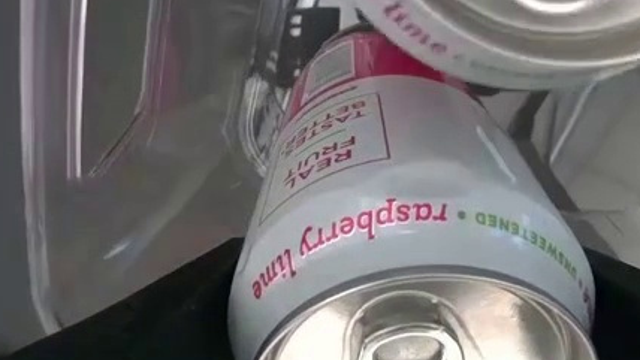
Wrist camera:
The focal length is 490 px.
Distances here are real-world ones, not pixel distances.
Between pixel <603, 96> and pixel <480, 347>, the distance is 14.1 cm.
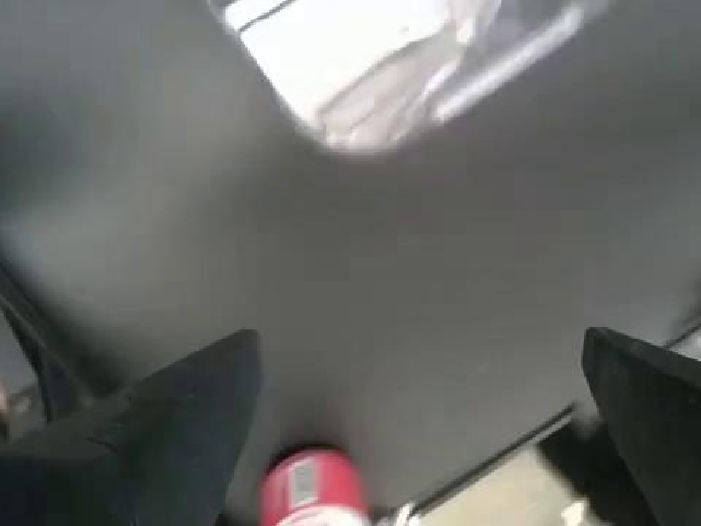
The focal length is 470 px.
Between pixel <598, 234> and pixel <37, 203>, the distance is 35.3 cm.
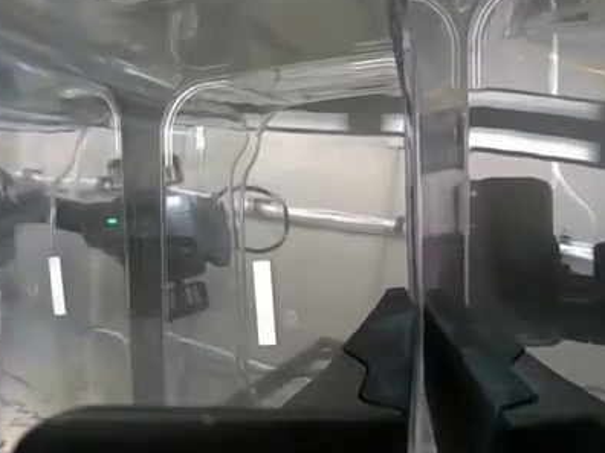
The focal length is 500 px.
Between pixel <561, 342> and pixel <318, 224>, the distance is 11.2 cm.
